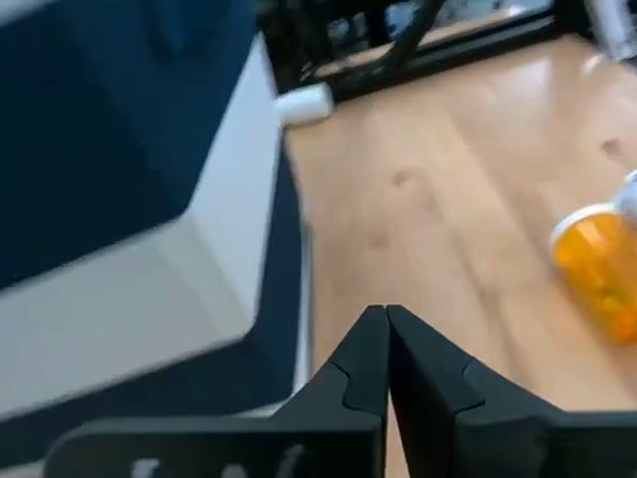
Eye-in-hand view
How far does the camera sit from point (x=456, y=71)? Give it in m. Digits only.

0.542

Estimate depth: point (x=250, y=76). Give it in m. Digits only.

0.262

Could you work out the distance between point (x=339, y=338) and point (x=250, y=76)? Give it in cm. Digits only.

17.2

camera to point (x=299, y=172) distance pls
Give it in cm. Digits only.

46.9

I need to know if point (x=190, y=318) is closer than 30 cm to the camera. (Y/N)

Y

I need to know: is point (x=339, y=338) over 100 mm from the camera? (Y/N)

Y

